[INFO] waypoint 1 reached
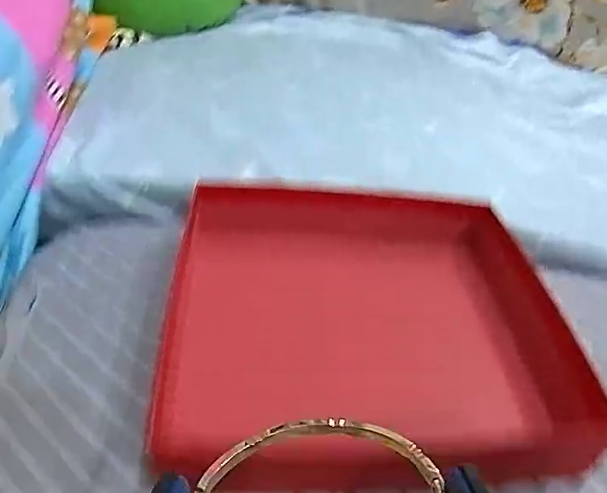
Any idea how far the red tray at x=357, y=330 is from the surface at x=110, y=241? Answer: 8.4 inches
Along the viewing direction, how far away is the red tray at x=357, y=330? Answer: 13.7 inches
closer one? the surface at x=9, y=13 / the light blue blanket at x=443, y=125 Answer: The surface at x=9, y=13
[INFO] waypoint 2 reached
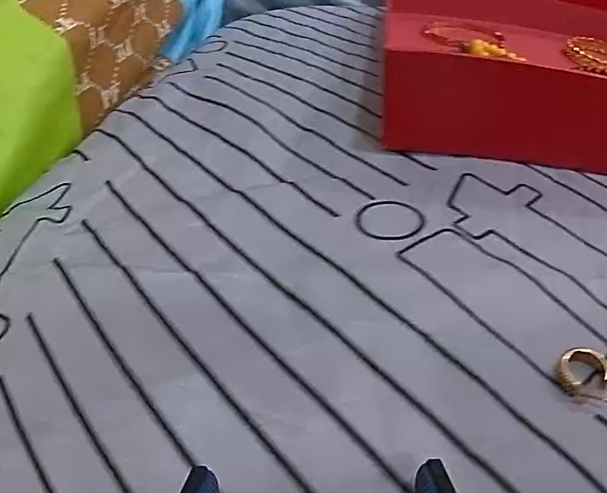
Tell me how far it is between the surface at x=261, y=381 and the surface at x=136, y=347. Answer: 1.6 inches
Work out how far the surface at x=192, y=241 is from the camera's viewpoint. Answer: 7.5 inches
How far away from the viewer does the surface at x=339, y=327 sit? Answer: 6.2 inches
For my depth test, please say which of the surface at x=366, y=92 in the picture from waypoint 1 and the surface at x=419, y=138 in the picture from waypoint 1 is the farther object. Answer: The surface at x=366, y=92 in the picture from waypoint 1
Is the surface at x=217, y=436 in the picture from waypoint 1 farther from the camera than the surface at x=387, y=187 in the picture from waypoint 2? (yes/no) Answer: Yes
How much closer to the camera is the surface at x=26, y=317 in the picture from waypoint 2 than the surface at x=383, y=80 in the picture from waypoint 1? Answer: 22.9 inches
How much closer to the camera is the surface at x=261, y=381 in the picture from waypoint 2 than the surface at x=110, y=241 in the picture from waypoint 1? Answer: 10.5 inches
